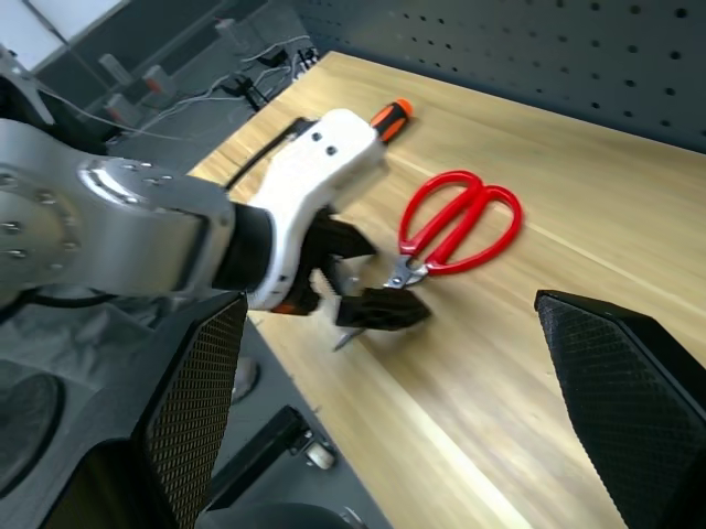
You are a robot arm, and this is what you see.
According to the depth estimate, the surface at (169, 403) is 6.4 centimetres from the camera.
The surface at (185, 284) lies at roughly 21.2 centimetres from the camera.
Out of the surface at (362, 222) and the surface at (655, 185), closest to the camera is the surface at (655, 185).
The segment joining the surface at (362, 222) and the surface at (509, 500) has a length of 23.3 centimetres.
